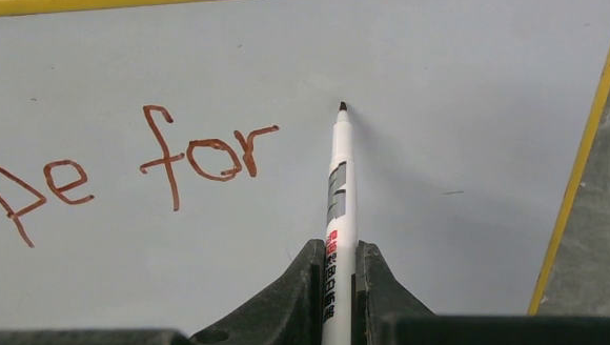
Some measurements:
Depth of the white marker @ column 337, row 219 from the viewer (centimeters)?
About 14.4 centimeters.
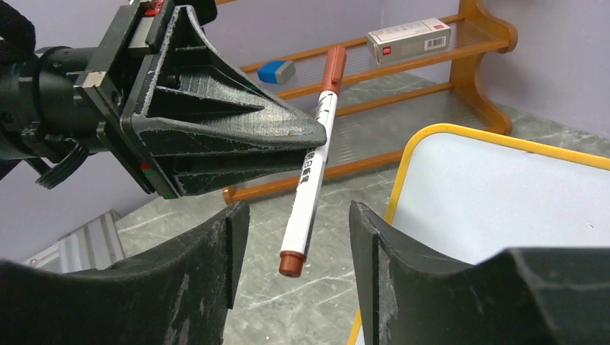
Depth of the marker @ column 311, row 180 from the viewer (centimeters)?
About 14.0 centimeters.
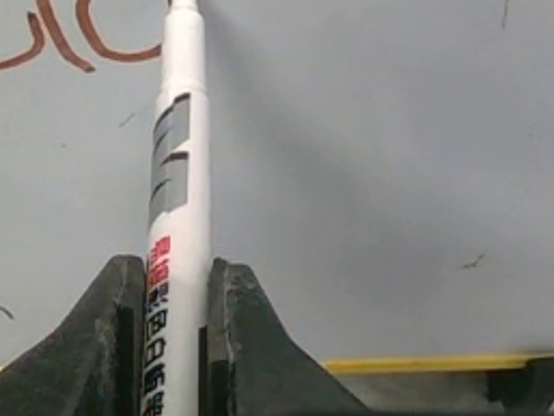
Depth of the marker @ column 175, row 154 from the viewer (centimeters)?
About 15.0 centimeters.
